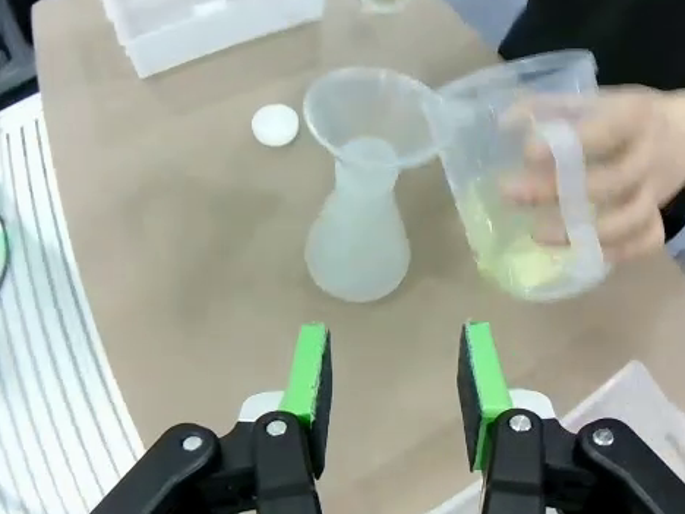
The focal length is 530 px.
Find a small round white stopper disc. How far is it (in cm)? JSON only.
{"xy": [275, 123], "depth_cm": 60.0}
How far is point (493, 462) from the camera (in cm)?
9.2
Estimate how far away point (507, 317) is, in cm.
51.2
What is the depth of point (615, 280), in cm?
54.4
